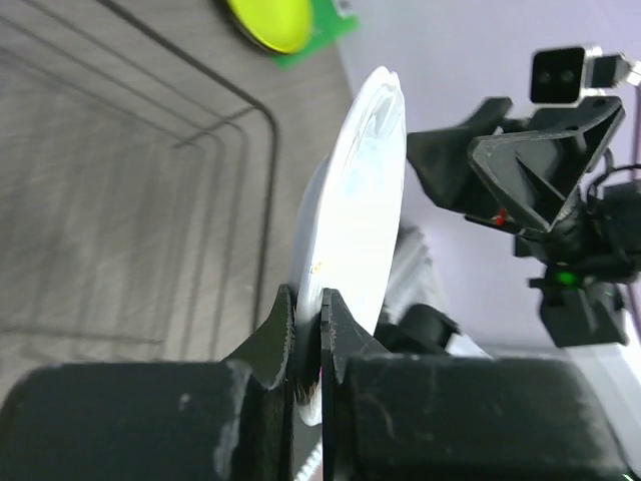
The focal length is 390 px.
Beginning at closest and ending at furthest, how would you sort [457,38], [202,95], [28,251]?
[28,251]
[202,95]
[457,38]

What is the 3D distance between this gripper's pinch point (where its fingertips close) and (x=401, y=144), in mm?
90

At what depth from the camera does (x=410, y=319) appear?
0.51m

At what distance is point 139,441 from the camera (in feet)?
0.10

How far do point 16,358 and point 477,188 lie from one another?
36.2cm

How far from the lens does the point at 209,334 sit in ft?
1.34

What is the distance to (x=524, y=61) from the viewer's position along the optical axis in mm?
574

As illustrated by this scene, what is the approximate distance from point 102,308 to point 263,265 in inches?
7.28

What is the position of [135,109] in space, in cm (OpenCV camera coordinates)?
(-17.4, -12.5, 36.6)

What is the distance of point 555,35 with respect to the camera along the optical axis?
541 millimetres

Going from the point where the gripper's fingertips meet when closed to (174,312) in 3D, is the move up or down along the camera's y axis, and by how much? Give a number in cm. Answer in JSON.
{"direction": "down", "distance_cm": 4.9}

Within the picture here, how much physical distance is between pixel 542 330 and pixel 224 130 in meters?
0.69

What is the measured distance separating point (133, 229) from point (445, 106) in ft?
1.76

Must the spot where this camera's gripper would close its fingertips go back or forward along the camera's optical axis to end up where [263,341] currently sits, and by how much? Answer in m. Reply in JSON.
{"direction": "back", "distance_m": 0.060}

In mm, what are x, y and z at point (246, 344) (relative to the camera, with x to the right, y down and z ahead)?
(-17, 23, 88)

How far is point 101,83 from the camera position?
34.4cm

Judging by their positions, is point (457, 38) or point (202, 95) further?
point (457, 38)

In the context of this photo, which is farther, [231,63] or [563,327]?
[231,63]

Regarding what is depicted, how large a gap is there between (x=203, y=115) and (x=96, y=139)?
12.0 centimetres

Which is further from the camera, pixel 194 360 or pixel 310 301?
pixel 194 360

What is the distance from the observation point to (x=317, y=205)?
0.387 feet

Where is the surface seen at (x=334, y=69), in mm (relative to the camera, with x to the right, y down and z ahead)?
(20, -273, 618)

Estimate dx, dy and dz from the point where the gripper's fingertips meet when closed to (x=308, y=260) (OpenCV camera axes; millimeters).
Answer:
(0, -13, -34)

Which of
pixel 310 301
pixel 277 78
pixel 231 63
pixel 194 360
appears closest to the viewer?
pixel 310 301

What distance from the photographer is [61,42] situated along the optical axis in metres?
0.32

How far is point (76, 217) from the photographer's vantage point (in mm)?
320

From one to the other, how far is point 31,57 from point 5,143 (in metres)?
0.07
